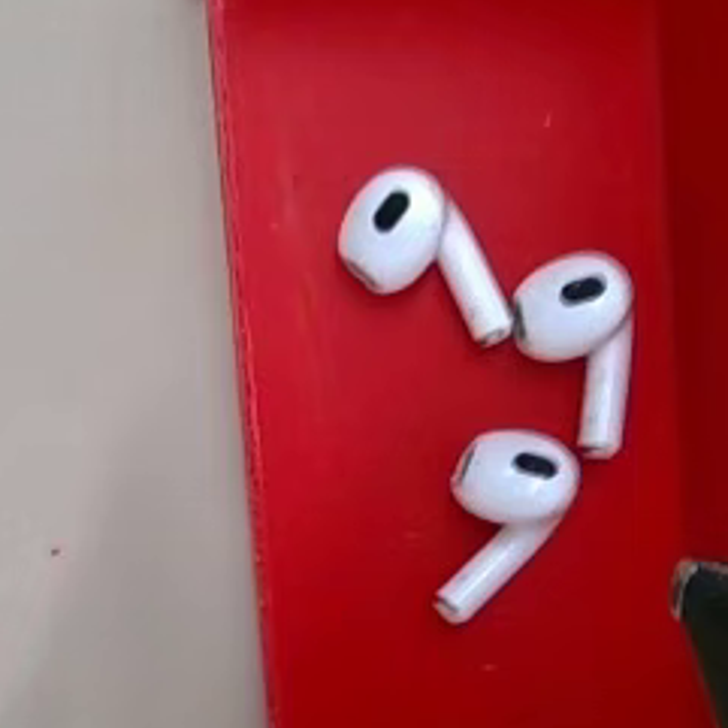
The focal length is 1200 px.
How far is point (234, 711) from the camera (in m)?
0.194
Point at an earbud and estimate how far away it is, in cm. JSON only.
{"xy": [403, 225], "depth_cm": 17.6}
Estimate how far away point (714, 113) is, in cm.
17.7
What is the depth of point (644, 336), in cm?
19.3
